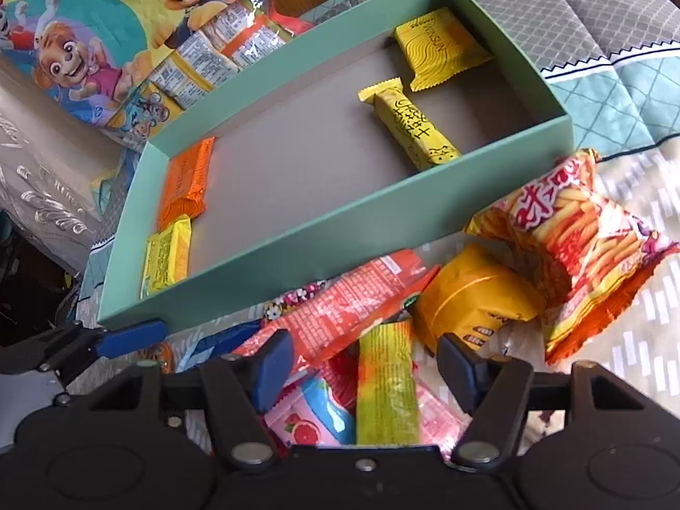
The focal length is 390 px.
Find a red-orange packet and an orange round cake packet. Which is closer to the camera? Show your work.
Red-orange packet: pixel (344, 308), depth ≈ 19.6 cm
Orange round cake packet: pixel (474, 304), depth ≈ 17.2 cm
Compare the depths: 17.2 < 19.6
Answer: orange round cake packet
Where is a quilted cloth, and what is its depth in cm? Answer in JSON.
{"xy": [660, 75], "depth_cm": 19.4}
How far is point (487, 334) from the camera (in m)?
0.176
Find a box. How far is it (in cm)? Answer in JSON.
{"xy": [298, 278], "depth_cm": 25.4}
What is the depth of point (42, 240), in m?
0.556
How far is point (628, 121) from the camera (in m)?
0.198
